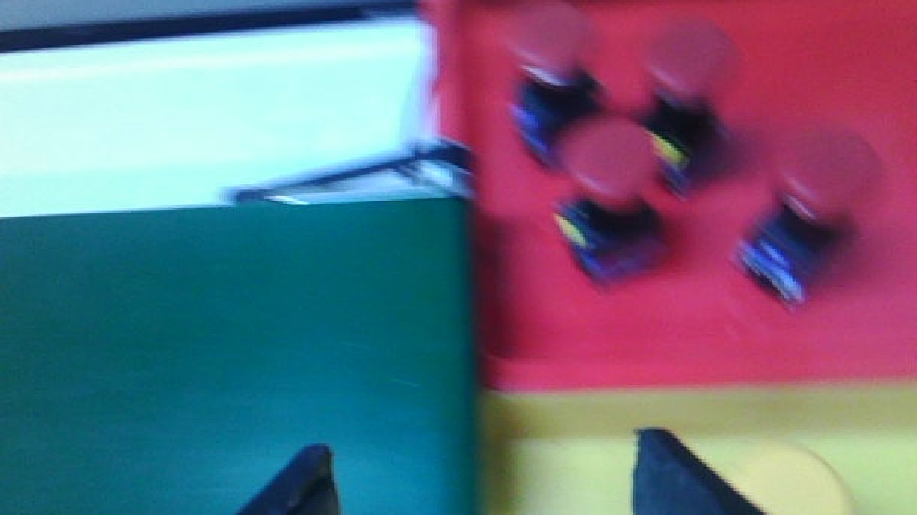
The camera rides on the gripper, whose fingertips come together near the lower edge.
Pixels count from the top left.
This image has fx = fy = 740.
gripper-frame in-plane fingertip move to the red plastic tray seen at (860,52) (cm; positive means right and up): (20.2, 5.0)
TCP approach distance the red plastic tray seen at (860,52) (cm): 33.0
